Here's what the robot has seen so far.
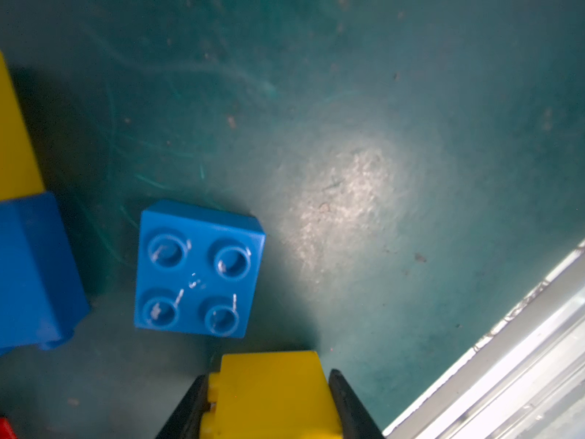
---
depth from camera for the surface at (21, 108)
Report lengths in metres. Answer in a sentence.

The depth of the surface at (21, 108) is 0.061 metres.

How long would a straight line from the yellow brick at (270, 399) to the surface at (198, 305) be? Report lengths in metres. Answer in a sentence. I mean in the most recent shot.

The estimated distance from the surface at (198, 305) to the yellow brick at (270, 399) is 0.038 metres.

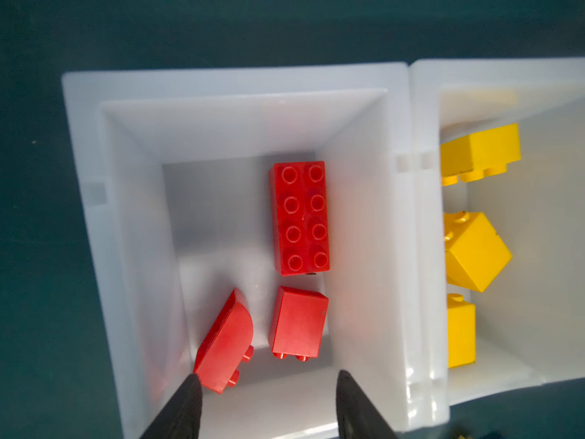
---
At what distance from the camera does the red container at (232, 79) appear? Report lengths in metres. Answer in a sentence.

From the lens, the red container at (232, 79) is about 0.088 metres away.

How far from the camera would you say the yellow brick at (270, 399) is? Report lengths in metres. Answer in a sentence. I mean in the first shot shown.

The camera's distance to the yellow brick at (270, 399) comes out to 0.076 metres.

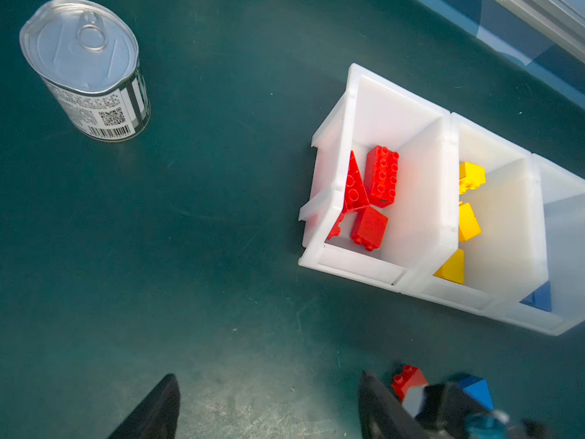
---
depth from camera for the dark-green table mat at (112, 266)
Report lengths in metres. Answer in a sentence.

By my estimate, the dark-green table mat at (112, 266) is 0.199 metres from the camera.

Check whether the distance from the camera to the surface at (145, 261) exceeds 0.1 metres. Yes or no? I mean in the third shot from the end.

no

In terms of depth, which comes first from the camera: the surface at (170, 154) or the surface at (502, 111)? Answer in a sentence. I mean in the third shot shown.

The nearer to the camera, of the surface at (170, 154) and the surface at (502, 111), is the surface at (170, 154).

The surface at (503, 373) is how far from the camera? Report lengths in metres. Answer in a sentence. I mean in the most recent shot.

The distance between the lens and the surface at (503, 373) is 0.335 metres.

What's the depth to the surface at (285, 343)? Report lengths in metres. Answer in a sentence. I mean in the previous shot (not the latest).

The image puts the surface at (285, 343) at a depth of 0.156 metres.

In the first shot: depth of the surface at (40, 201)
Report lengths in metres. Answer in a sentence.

The distance between the lens and the surface at (40, 201) is 0.058 metres.

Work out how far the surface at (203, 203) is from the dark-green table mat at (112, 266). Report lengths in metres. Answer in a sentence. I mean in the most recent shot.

The surface at (203, 203) and the dark-green table mat at (112, 266) are 0.096 metres apart.

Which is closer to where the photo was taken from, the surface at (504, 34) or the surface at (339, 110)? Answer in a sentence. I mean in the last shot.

Checking the surface at (504, 34) against the surface at (339, 110), the one with less depth is the surface at (339, 110).

